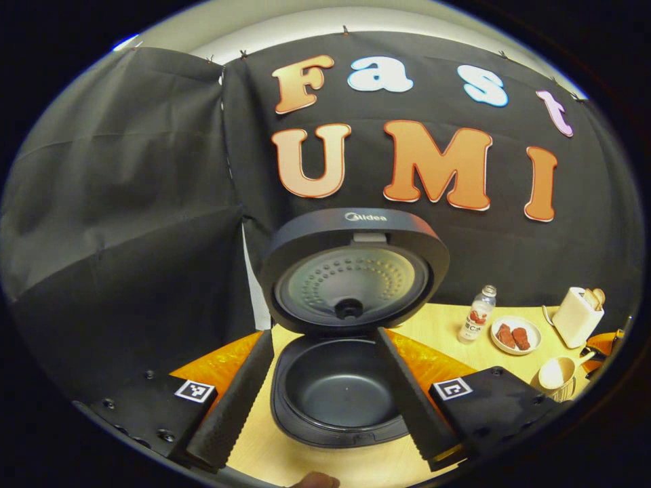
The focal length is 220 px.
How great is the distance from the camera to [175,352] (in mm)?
630

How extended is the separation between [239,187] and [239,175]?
0.221ft

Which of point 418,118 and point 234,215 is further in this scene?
point 234,215

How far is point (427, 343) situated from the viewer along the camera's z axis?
49.8cm

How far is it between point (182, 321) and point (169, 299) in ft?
0.46

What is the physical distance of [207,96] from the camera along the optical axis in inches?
28.49

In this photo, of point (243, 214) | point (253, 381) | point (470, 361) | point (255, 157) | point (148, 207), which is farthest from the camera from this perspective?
point (243, 214)

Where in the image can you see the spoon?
(553, 373)

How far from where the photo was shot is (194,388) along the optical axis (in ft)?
0.20

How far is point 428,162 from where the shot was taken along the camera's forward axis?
62.0 cm

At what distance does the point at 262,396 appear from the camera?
353mm

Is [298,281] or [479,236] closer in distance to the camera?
[298,281]

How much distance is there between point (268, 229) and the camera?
1.08 meters

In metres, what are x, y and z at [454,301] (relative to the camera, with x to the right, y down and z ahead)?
(0.507, 0.255, 0.719)

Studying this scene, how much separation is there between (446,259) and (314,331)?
0.26 m

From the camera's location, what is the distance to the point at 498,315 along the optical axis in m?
0.57

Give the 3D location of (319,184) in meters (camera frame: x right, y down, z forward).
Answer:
(-0.025, -0.269, 0.836)

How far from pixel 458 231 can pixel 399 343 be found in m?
0.68
